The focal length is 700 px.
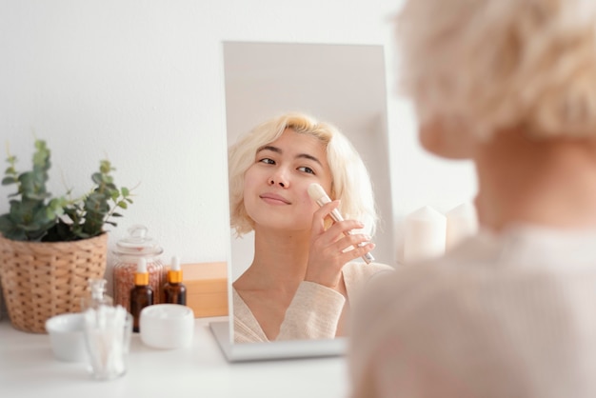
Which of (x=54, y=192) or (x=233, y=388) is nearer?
(x=233, y=388)

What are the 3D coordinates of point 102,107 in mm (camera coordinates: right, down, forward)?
(-378, -177, 1359)

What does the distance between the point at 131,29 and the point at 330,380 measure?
0.76 m

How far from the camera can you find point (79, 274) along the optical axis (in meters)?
1.23

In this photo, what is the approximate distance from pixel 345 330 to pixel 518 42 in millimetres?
851

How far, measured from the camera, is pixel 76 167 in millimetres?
1354

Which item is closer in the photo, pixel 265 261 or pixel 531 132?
pixel 531 132

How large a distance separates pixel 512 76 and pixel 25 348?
99cm

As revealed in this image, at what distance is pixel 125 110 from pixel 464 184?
754 millimetres

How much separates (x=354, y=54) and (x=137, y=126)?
1.47ft

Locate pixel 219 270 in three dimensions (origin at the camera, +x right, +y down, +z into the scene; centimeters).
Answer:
(-16, 14, 141)

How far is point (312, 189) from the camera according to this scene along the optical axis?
1295 mm

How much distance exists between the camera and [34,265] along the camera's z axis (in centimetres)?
120

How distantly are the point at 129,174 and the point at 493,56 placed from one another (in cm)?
101

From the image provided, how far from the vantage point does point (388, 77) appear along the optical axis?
148 centimetres

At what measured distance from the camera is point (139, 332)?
127cm

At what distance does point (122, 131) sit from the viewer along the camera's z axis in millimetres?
1373

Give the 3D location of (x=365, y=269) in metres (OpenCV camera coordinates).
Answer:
(0.13, 0.13, 1.32)

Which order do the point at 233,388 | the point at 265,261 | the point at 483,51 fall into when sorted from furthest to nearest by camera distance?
the point at 265,261, the point at 233,388, the point at 483,51

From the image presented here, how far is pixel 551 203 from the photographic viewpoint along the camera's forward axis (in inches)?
20.4

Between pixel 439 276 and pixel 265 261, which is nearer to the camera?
pixel 439 276

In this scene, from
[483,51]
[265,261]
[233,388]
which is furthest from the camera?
[265,261]

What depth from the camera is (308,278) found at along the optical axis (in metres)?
1.27
